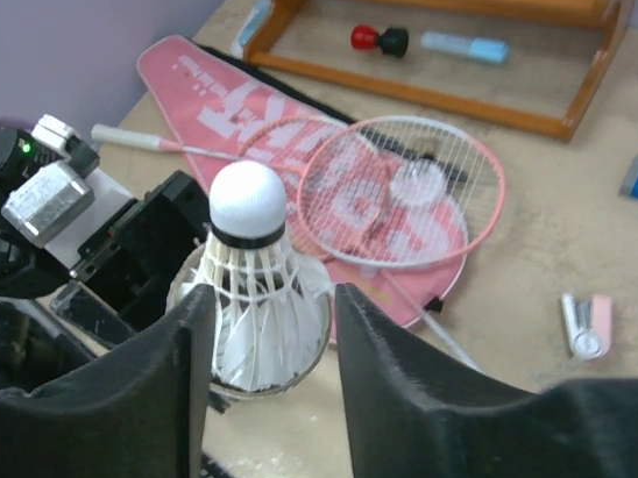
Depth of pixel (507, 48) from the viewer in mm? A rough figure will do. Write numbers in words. Six hundred forty-five millimetres.
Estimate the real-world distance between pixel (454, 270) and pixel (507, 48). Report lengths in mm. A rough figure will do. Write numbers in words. Three hundred three millimetres.
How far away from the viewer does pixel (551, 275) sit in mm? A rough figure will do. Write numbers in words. Five hundred thirty-three millimetres.
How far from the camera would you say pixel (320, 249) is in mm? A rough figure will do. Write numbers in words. Six hundred two millimetres.
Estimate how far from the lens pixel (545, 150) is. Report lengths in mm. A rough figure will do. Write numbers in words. Six hundred millimetres.
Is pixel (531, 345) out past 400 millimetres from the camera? Yes.
